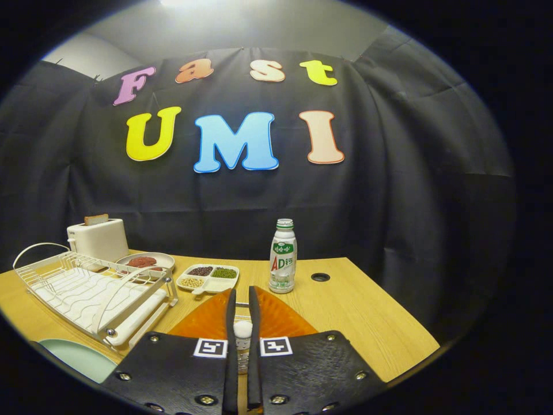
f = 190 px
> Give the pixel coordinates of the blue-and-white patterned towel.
Can't see any blue-and-white patterned towel
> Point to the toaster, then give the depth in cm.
(98,239), 37.2cm
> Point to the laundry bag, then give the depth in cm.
No laundry bag in view
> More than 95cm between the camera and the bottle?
No
